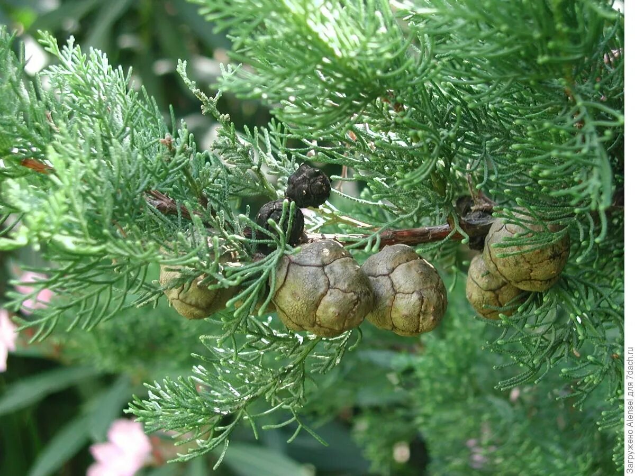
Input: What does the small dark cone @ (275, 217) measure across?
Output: Somewhere near 1.5 centimeters.
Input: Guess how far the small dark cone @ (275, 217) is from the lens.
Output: That's 31.5 centimeters.
